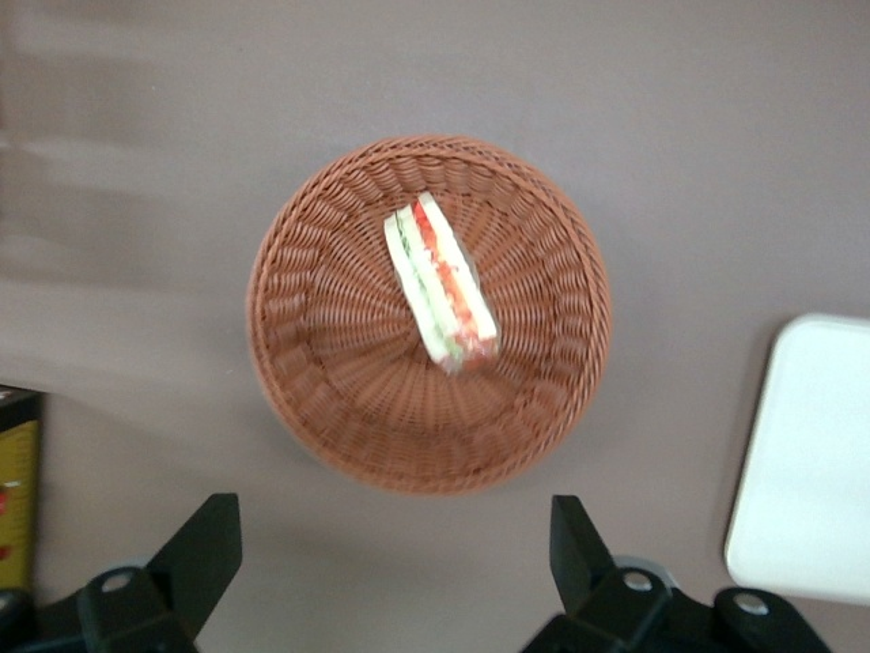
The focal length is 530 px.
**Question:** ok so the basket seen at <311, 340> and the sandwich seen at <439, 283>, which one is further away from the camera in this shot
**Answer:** the basket

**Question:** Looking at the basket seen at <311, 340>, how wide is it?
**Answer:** 11.4 in

